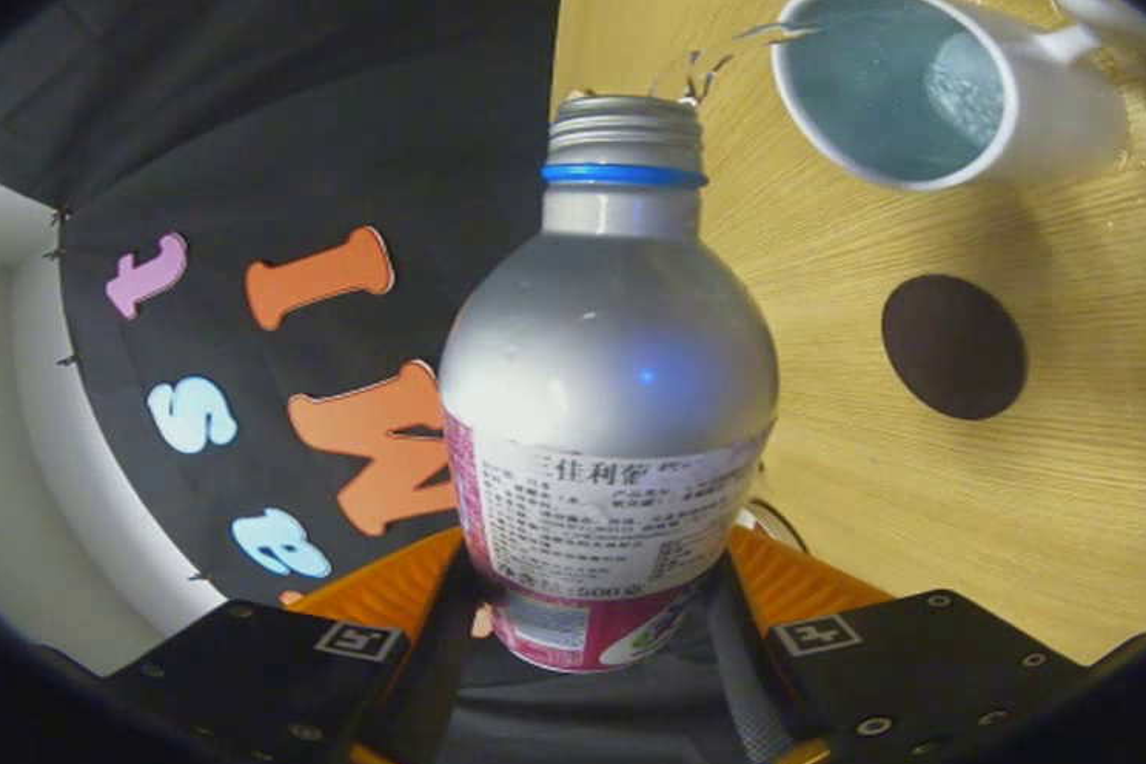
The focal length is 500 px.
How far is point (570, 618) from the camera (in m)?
0.105
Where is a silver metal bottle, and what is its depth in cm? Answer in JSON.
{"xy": [610, 359], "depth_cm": 7.6}
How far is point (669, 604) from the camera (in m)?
0.107
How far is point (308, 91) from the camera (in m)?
0.567
